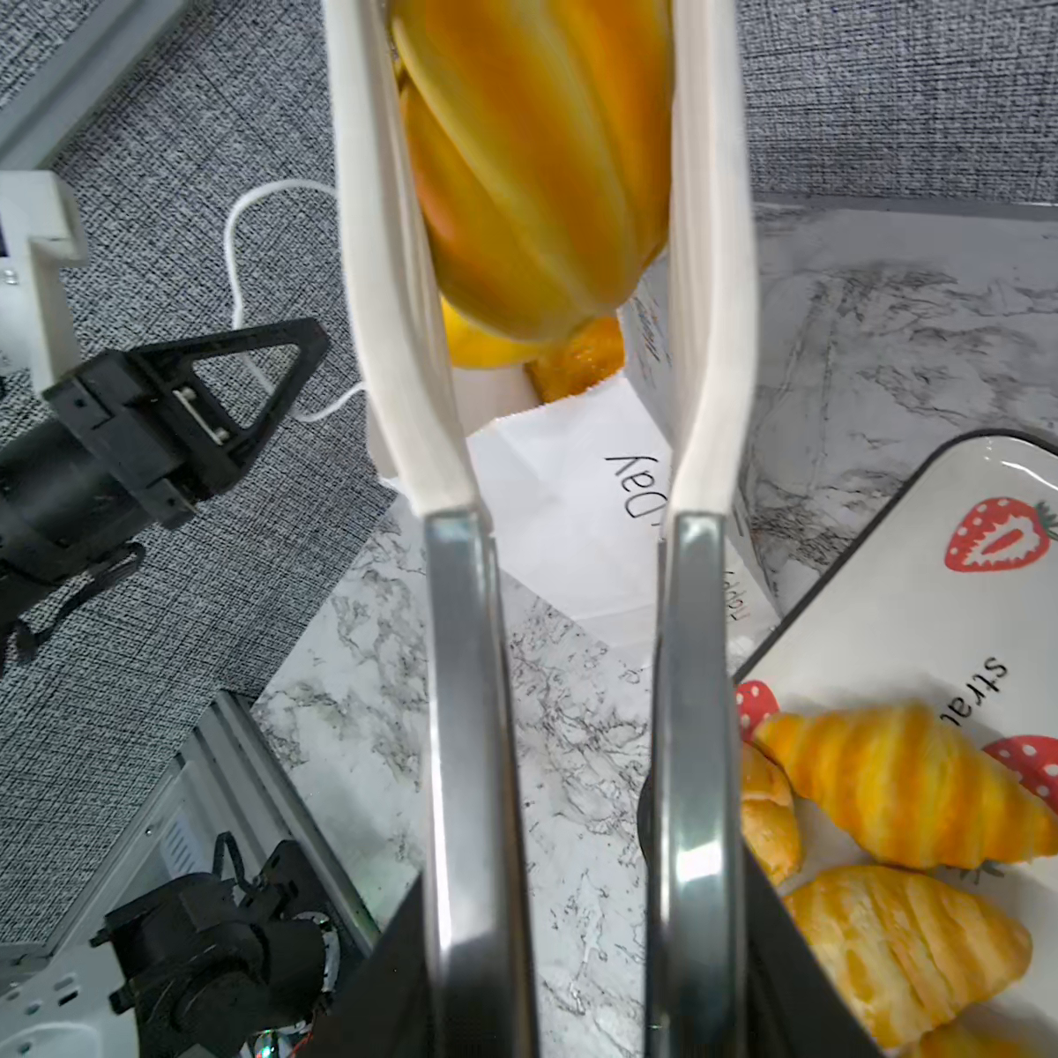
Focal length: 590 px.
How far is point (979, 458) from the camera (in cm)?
39.5
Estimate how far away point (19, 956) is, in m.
0.60
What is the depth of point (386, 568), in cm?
63.0
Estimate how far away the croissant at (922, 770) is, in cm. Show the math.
True size: about 7.6 cm
Endpoints: (864, 848), (955, 728)
Size in the image = sqrt((955 - 864)^2 + (848 - 728)^2) = 151 px
Depth = focal length * true size / size in the image = 590 * 7.6 / 151 = 29.7 cm
